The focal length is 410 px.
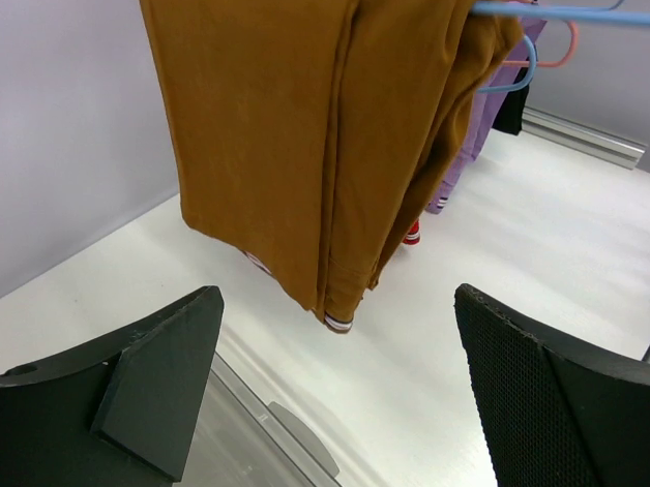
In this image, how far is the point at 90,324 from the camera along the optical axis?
57.1 centimetres

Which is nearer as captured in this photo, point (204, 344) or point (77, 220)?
point (204, 344)

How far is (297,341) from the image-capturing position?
1.748 feet

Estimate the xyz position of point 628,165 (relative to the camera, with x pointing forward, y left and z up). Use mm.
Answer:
(698, -538, 137)

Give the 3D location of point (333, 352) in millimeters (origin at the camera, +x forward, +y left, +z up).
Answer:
(519, -11, -139)

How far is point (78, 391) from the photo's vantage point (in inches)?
2.79

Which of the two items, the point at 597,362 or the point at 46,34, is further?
the point at 46,34

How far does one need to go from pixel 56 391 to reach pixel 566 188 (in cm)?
77.7

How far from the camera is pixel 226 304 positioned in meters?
0.578

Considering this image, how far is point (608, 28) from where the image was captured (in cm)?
65.1

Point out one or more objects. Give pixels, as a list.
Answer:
- trousers (286,129)

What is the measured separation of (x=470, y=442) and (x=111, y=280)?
1.788 feet

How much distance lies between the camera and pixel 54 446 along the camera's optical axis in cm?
6.6

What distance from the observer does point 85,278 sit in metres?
0.626

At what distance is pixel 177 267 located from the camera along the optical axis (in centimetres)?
62.9

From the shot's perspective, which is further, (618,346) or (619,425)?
(618,346)

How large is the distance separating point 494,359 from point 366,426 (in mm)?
388

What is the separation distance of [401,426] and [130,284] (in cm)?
43.6
